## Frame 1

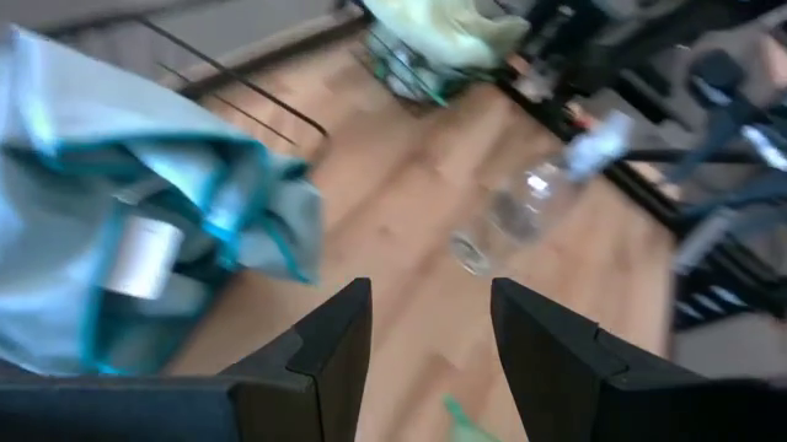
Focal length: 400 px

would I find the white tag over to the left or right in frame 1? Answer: left
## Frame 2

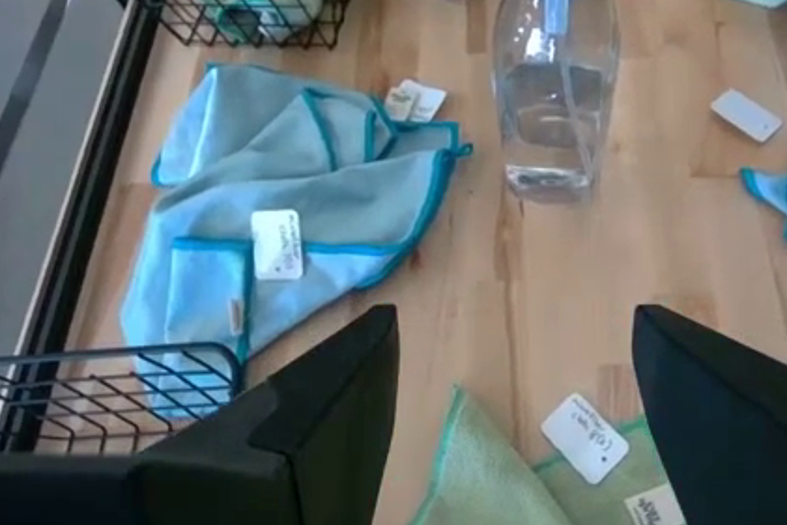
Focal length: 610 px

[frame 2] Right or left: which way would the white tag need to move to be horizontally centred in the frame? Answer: left
